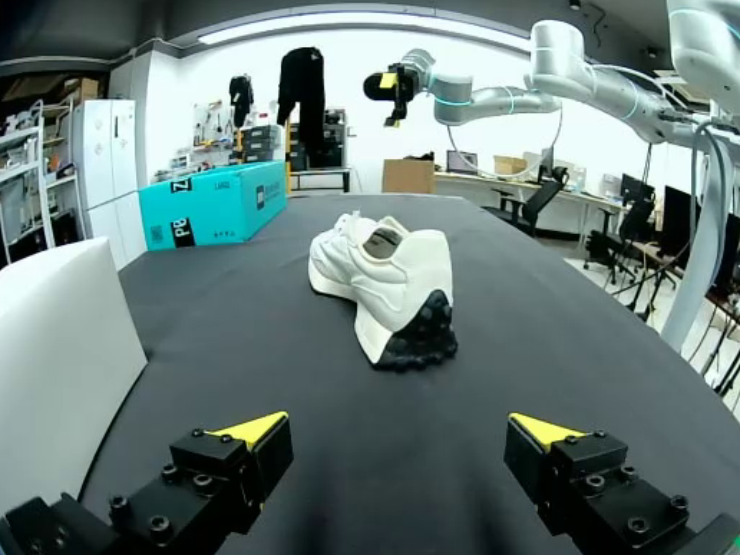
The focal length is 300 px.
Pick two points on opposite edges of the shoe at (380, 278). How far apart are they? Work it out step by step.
Real size ≈ 14.5 cm
Edge pixels: (376, 221), (387, 367)
Apparent size = √((387 - 376)² + (367 - 221)²) = 146 px
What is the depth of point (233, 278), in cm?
42.1
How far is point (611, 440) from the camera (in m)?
0.061
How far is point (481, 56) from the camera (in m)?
2.560
